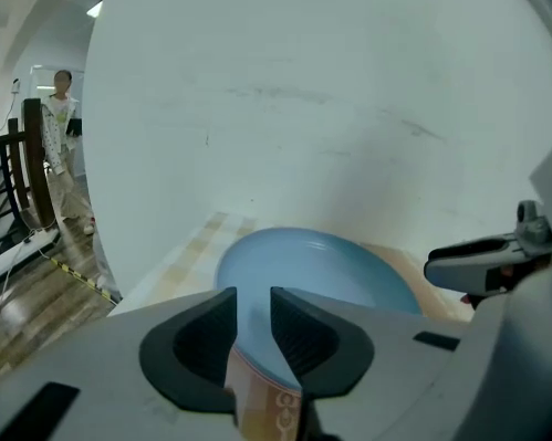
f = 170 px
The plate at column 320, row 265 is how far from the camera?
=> In camera coordinates, the plate at column 320, row 265 has a depth of 0.269 m.
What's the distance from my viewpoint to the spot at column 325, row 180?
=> The photo places the spot at column 325, row 180 at a depth of 0.345 m.
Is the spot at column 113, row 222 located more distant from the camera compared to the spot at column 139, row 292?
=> Yes.
